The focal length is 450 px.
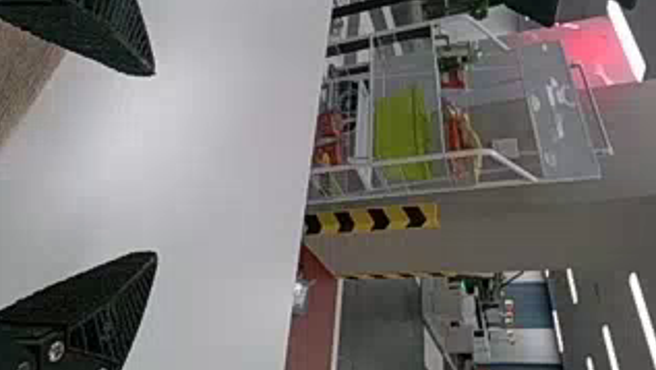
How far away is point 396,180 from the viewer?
6.252 ft

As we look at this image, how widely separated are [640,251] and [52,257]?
9.319ft

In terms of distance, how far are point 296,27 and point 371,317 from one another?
3800mm

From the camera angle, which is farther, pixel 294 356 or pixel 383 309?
pixel 383 309

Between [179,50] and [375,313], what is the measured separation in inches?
162.81

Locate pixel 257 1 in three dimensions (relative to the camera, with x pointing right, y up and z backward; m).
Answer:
(-0.088, 0.229, -0.546)

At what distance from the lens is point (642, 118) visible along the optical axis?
2163 millimetres

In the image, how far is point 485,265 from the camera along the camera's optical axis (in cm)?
274.0

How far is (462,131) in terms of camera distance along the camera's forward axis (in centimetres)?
167.7

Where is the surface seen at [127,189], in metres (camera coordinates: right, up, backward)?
(-0.142, -0.003, -0.316)

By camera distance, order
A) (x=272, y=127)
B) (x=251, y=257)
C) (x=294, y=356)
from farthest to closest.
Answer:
(x=294, y=356) > (x=272, y=127) > (x=251, y=257)

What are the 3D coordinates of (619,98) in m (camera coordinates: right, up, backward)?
(1.476, 0.441, -2.253)

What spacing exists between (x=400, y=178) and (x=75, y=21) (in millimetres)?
1731

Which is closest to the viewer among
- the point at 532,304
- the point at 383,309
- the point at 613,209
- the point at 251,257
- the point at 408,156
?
the point at 251,257

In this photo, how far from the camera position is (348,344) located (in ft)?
11.391

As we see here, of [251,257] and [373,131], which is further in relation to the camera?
[373,131]

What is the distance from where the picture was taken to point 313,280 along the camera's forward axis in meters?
2.911

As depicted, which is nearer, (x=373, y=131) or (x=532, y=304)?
(x=373, y=131)

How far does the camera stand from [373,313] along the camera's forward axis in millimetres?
4218

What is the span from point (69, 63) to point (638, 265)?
118.97 inches

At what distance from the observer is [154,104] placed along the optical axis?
35.1cm

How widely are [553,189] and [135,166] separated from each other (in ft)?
7.169

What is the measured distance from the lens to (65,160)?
0.271m
